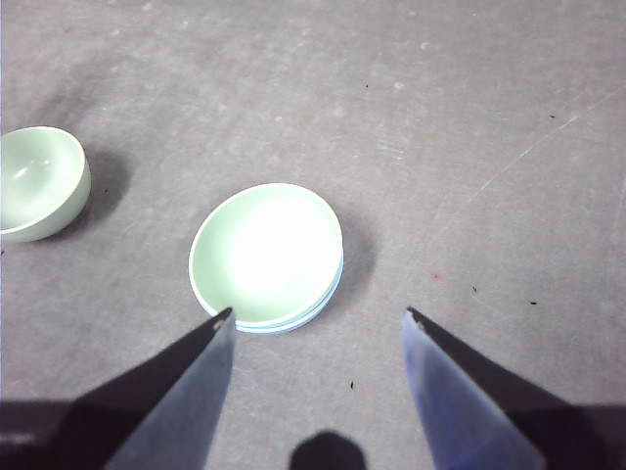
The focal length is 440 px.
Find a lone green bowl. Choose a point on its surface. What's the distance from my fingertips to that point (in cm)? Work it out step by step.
Where the fingertips would meet: at (320, 318), depth ≈ 13.4 cm
Lone green bowl: at (38, 181), depth ≈ 49.4 cm
Forward = object depth - fingertip depth = 49.4 - 13.4 = 36.0 cm
Right of the fingertips ≈ -31.4 cm
Down from the fingertips ≈ -8.4 cm
Distance = sqrt(forward^2 + right^2 + down^2) = sqrt(36.0^2 + (-31.4)^2 + (-8.4)^2) = 48.5 cm
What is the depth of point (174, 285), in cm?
43.9
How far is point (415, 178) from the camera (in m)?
0.49
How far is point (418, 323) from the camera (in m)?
0.12
